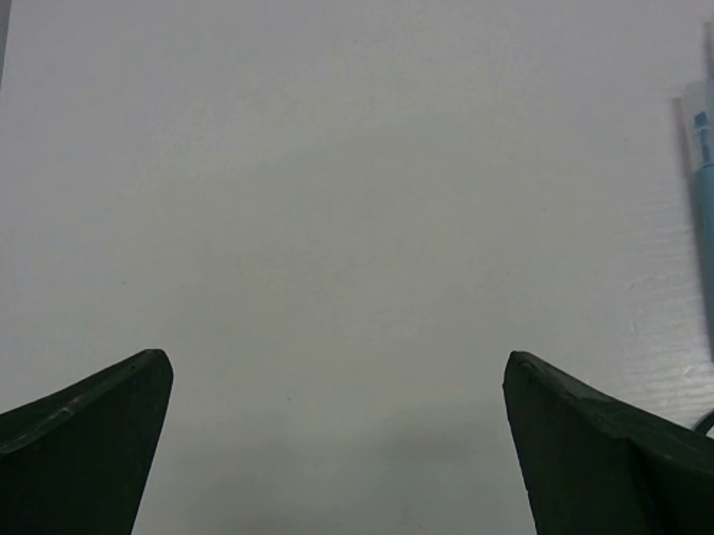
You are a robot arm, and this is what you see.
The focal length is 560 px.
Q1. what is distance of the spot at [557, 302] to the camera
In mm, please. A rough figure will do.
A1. 230

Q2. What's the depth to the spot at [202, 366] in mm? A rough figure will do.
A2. 284

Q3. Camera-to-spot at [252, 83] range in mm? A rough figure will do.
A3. 330

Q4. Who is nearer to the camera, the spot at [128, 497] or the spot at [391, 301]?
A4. spot at [128, 497]

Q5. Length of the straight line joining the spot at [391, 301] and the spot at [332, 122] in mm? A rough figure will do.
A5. 105

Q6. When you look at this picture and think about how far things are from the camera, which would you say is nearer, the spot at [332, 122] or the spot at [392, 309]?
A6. spot at [392, 309]

